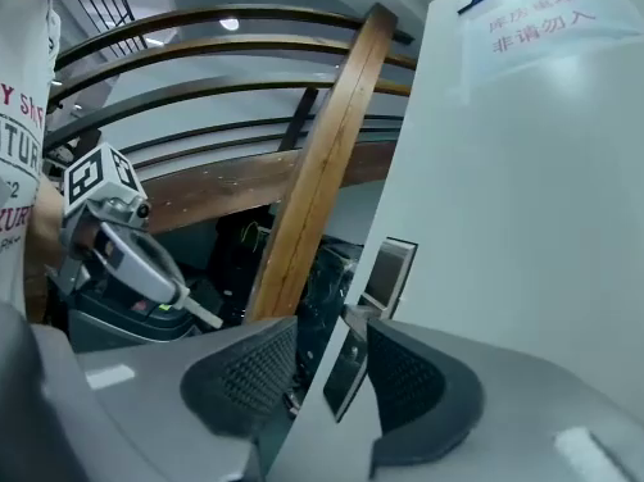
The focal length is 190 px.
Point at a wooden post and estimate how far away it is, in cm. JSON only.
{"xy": [305, 207], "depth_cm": 65.4}
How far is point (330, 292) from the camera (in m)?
1.080
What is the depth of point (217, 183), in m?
0.657
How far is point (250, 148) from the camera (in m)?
1.946
